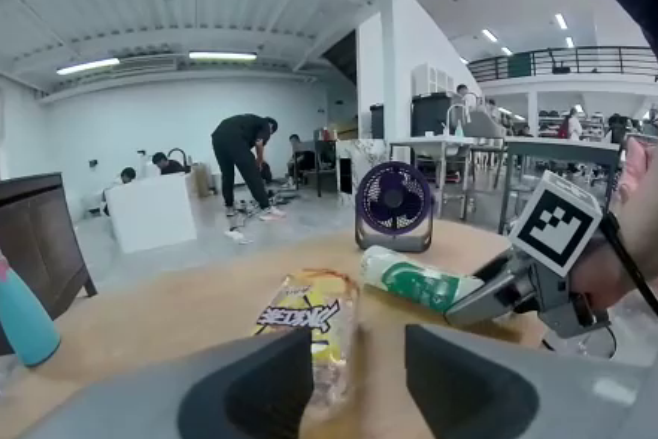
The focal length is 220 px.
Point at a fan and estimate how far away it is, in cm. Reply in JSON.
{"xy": [393, 199], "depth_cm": 45.2}
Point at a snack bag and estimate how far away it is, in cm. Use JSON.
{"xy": [317, 299], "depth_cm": 21.0}
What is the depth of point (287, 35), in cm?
333.3
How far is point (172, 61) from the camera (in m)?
3.025
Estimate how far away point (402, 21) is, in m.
2.216
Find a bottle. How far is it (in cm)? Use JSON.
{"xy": [387, 271], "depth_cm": 32.7}
